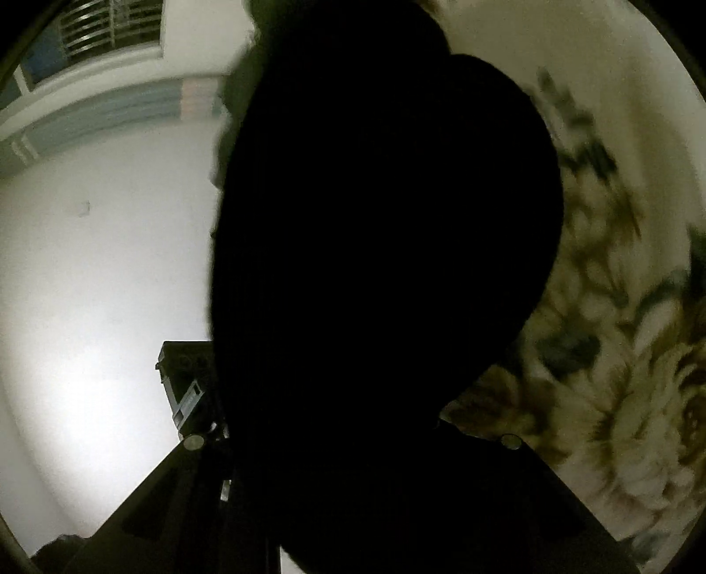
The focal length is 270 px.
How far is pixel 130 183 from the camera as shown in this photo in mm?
1225

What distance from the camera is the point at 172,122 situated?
1.288 metres

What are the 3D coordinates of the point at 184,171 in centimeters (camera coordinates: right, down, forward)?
(-110.6, -86.1, 142.3)

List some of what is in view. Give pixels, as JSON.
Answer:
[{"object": "barred window", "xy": [97, 26]}, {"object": "black cloth", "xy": [384, 264]}, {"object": "white wall", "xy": [88, 287]}]

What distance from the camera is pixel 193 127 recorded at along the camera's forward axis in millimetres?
1391

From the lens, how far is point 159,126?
4.116 ft

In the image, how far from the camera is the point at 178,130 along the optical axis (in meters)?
1.341

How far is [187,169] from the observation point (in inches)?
56.37

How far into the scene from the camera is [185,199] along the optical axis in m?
1.452

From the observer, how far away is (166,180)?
136.6 centimetres
